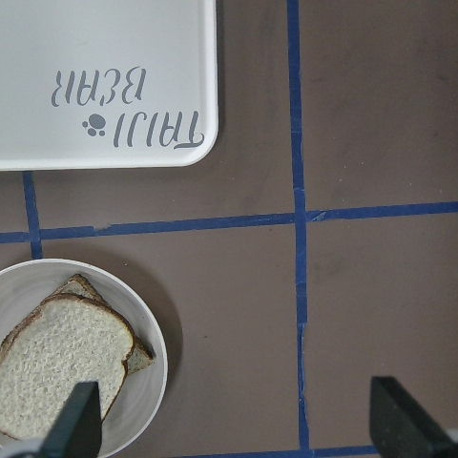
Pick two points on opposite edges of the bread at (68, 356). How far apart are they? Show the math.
Physical size ≈ 13.1 cm
Edge pixels: (28, 437), (96, 301)
Apparent size = sqrt((96 - 28)^2 + (437 - 301)^2) = 152 px
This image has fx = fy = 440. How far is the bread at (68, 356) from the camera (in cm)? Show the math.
Distance = focal length * physical size / apparent size = 440 * 13.1 / 152 = 37.9 cm
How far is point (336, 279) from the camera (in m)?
0.414
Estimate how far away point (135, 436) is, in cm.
41.2
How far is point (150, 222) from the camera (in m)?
0.407
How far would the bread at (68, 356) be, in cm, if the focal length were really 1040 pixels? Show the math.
Distance = focal length * physical size / apparent size = 1040 * 13.1 / 152 = 89.6 cm
